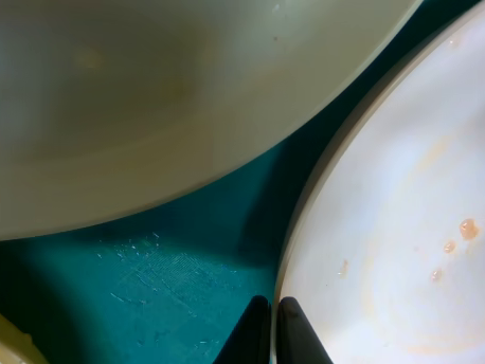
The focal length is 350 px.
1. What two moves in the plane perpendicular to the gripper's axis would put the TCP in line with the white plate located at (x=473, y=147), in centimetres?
right by 6.5 / up by 3.7
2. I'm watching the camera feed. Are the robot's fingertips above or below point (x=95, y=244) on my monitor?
below
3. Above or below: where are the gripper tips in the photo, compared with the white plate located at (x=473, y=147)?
below
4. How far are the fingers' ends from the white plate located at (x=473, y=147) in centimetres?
8.2
